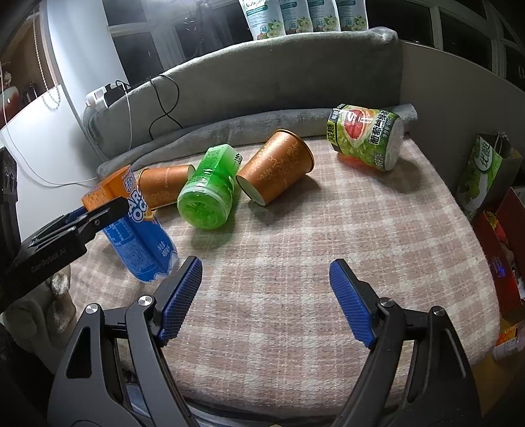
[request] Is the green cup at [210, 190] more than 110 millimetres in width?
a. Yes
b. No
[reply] b. No
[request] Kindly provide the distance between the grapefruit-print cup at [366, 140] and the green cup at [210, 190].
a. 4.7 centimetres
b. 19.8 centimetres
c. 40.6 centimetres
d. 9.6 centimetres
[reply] b. 19.8 centimetres
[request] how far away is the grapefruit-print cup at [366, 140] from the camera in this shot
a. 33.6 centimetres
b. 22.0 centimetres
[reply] b. 22.0 centimetres
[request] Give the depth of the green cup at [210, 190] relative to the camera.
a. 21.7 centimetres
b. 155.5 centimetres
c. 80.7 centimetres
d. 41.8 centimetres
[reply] a. 21.7 centimetres
